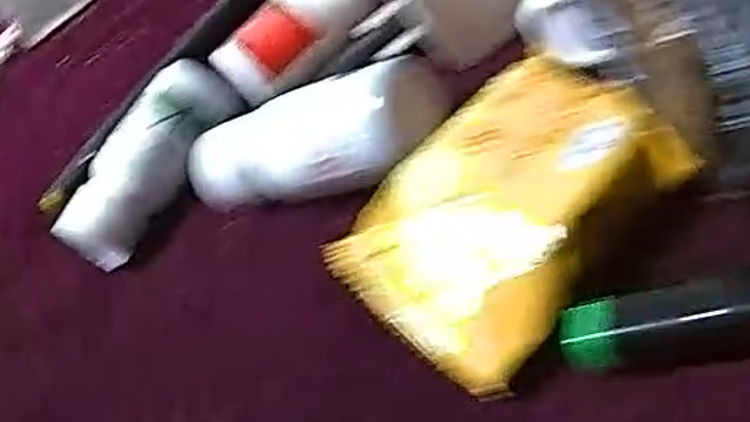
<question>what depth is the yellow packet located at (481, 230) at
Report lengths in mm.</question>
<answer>About 183 millimeters.</answer>
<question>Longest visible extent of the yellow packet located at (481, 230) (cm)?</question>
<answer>About 7.7 centimeters.</answer>
